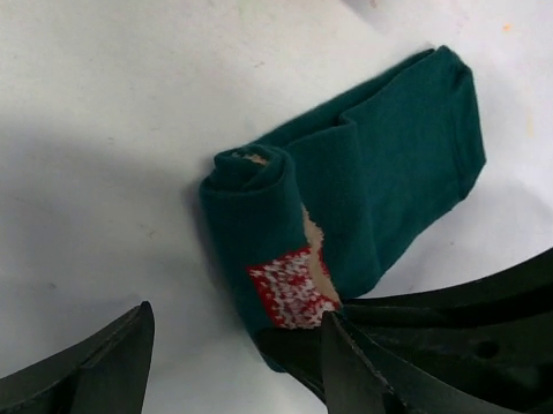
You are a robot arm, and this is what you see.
Distance from the fingertips to the dark green sock near column 395, row 168: 12cm.
